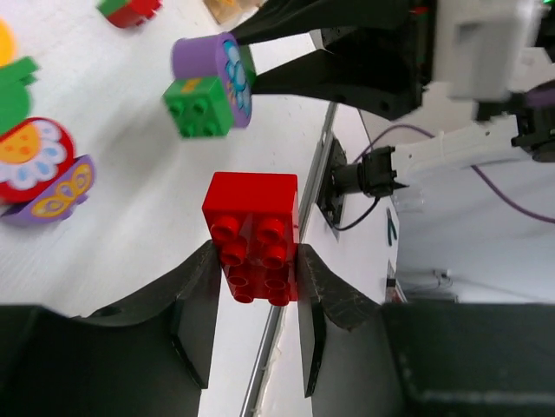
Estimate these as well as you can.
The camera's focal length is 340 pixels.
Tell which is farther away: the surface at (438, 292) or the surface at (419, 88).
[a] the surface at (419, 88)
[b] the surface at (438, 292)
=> b
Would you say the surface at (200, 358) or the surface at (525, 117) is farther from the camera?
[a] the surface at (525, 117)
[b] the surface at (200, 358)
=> a
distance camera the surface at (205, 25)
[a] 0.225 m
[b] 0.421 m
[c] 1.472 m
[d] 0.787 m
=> b
